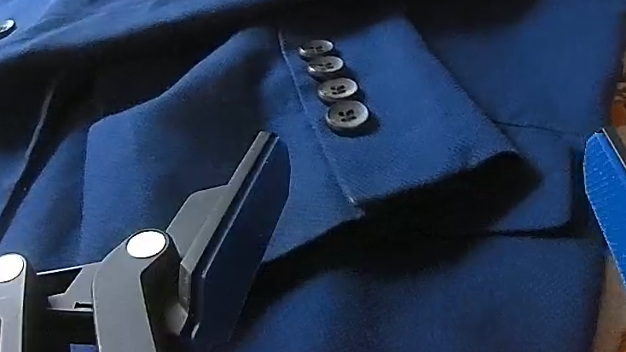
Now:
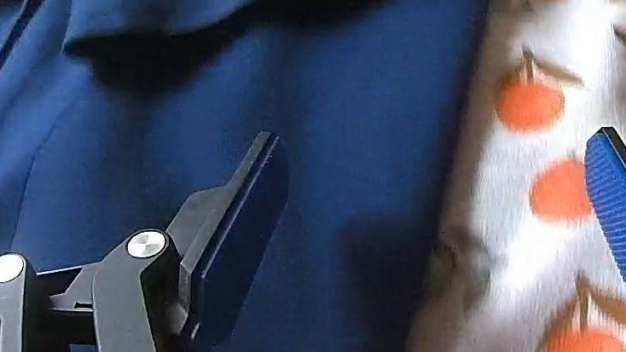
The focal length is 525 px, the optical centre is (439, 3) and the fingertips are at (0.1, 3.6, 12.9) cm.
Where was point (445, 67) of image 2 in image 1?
[565, 344]
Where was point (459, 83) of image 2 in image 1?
out of view
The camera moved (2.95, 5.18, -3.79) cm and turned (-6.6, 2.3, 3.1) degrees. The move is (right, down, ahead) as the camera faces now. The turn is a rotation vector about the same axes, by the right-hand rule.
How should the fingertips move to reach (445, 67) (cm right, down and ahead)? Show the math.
In image 1: (565, 344)
Lens distortion: too large to triangulate
Depth by eye ≈ 15.8 cm
Right of the camera = (x − centre x) × depth / focal length = (445 − 439) × 15.8 / 525 = 0.2 cm
Down from the camera = (y − centre y) × depth / focal length = (67 − 3) × 15.8 / 525 = 1.9 cm
From the fingertips = (right, down, depth) − fingertips = (0.2, 1.9, 15.8) − (0.1, 3.6, 12.9) = (0.1, -1.7, 2.9) cm
Between the fingers? no
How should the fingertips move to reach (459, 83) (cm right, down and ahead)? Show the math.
In image 1: out of view, so can't triangulate
Depth by eye ≈ 15.5 cm
Right of the camera = (x − centre x) × depth / focal length = (459 − 439) × 15.5 / 525 = 0.6 cm
Down from the camera = (y − centre y) × depth / focal length = (83 − 3) × 15.5 / 525 = 2.4 cm
From the fingertips = (right, down, depth) − fingertips = (0.6, 2.4, 15.5) − (0.1, 3.6, 12.9) = (0.5, -1.2, 2.6) cm
Between the fingers? no
